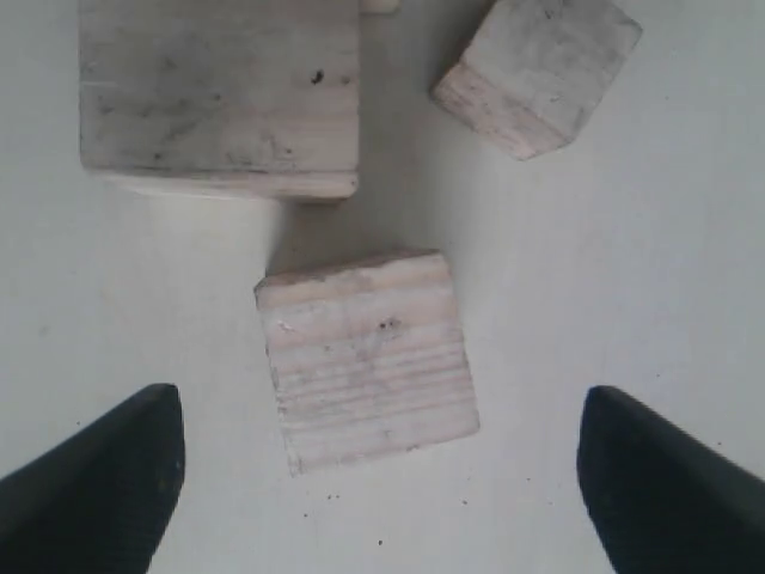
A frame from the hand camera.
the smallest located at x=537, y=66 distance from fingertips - 4 inches
